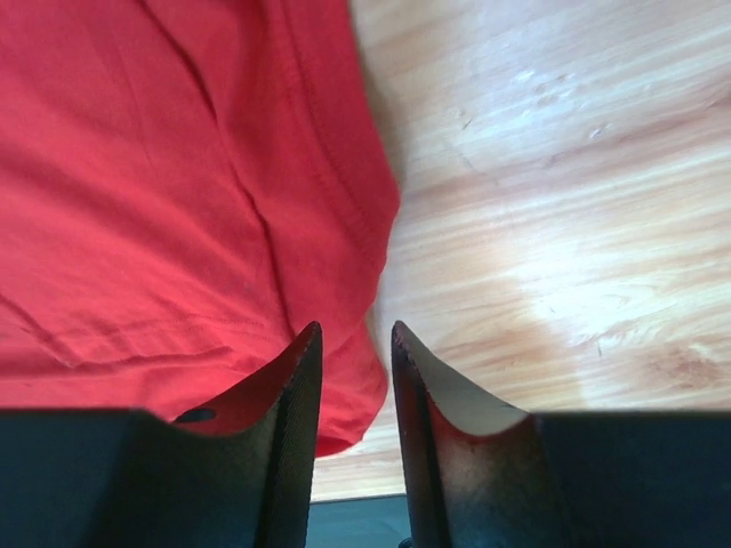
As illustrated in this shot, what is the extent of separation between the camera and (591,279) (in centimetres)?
18.8

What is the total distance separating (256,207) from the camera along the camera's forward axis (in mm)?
173

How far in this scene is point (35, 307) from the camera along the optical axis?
0.229 meters

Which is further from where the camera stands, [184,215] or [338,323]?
[338,323]

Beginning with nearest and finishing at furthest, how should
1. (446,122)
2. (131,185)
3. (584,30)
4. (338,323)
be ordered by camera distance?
1. (584,30)
2. (446,122)
3. (131,185)
4. (338,323)

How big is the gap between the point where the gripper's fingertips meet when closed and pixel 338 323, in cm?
5.4

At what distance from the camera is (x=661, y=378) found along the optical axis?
0.230 metres

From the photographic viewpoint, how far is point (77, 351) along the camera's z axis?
25.3 centimetres

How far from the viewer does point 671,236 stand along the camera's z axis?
171 millimetres

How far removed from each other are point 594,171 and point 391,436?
20.9 cm

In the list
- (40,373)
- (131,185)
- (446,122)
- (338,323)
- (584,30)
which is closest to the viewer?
(584,30)

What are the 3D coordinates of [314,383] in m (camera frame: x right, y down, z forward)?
(-0.012, 0.029, 0.115)

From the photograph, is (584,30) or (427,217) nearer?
(584,30)

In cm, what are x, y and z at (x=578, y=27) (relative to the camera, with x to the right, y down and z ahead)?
(6.3, -7.0, 12.5)

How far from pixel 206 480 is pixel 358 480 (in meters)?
0.327

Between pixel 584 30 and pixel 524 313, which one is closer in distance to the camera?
pixel 584 30

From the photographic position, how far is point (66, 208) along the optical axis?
0.181 metres

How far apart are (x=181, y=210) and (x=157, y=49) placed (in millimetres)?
62

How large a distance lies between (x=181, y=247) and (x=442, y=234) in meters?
0.111

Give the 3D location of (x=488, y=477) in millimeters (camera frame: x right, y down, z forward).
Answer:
(14, 22, 46)

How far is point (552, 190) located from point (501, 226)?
0.023 m

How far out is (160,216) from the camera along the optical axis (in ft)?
0.592

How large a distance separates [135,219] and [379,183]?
0.103m

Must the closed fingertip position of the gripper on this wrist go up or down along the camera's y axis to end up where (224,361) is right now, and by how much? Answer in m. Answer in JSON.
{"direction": "down", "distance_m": 0.029}

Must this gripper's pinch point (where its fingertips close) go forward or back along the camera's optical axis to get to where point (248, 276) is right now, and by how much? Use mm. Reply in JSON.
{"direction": "forward", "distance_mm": 47}

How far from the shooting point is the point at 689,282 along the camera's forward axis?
0.607 feet

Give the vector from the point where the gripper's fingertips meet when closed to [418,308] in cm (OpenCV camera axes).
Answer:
(2.8, -0.3, 5.9)
